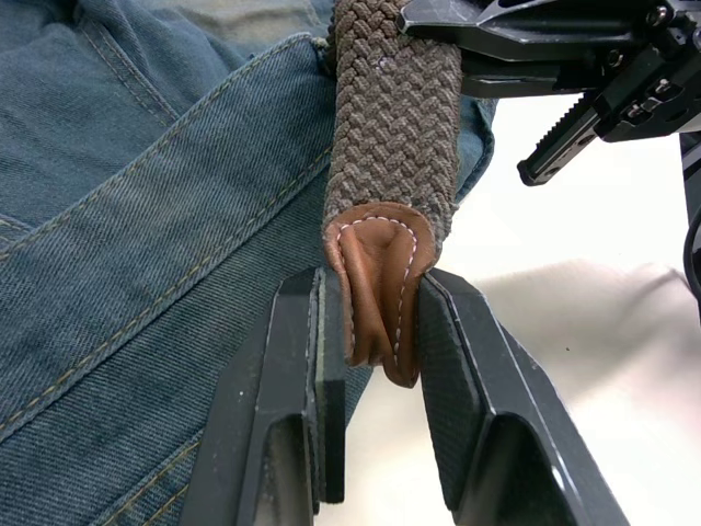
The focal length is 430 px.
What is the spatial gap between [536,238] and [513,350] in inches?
9.13

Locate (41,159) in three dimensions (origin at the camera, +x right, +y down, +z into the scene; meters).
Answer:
(-0.126, -0.041, 0.174)

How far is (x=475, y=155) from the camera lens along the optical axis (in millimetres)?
259

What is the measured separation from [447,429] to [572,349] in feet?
0.64

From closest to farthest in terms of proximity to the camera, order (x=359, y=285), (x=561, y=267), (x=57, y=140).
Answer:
(x=359, y=285), (x=57, y=140), (x=561, y=267)

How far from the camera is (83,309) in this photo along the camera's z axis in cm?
11.3

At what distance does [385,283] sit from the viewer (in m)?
0.10

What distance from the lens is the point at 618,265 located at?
0.29 metres

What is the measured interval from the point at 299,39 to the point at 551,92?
3.57 inches

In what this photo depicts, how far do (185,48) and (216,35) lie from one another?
40 mm

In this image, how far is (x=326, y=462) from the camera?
67mm

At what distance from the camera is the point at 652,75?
13.1 cm

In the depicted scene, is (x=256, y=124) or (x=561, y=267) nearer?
(x=256, y=124)

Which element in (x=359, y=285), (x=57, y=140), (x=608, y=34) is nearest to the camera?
(x=359, y=285)

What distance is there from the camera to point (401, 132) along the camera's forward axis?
10.6 centimetres

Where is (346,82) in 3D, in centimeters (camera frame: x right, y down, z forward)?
(0.0, -4.7, 11.4)

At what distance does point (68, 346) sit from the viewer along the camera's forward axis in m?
0.11

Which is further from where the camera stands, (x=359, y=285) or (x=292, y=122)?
(x=292, y=122)

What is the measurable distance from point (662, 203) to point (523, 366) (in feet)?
1.28

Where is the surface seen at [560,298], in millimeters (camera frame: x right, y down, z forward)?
(126, 23, 250)

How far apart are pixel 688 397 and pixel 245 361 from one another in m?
0.28

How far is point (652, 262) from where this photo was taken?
1.000ft

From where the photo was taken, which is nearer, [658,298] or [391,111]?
[391,111]
